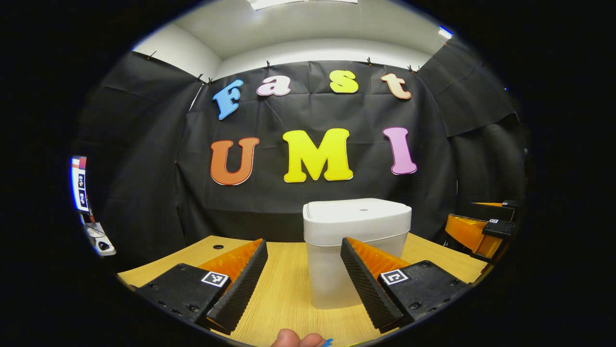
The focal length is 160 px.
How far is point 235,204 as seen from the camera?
2.332ft

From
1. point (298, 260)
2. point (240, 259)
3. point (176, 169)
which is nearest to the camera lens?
point (240, 259)

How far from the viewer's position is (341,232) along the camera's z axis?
0.594 feet

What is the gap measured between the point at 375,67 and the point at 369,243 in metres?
1.269

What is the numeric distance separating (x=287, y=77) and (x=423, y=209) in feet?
3.894

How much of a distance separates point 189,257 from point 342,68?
143.4cm

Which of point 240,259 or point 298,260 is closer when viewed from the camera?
point 240,259

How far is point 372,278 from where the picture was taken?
0.069m

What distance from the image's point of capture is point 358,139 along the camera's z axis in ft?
2.389

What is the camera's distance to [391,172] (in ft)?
2.227

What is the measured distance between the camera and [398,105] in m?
0.708

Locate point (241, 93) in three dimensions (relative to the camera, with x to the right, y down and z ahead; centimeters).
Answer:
(-40.4, -59.0, 77.7)

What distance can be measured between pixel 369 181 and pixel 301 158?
1.170 ft

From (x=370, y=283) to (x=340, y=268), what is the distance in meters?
0.160

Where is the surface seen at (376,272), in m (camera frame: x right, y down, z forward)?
(0.048, 0.075, 0.077)

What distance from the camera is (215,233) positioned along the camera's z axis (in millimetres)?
694

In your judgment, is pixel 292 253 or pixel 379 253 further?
pixel 292 253

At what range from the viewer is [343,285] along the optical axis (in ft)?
0.647

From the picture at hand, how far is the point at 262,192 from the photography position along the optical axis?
2.370 feet

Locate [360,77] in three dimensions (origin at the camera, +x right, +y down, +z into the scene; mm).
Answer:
(365, -743, 783)

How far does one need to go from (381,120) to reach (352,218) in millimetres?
762

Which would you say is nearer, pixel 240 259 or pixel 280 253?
pixel 240 259

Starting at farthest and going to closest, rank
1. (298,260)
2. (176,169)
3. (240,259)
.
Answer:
(176,169) → (298,260) → (240,259)
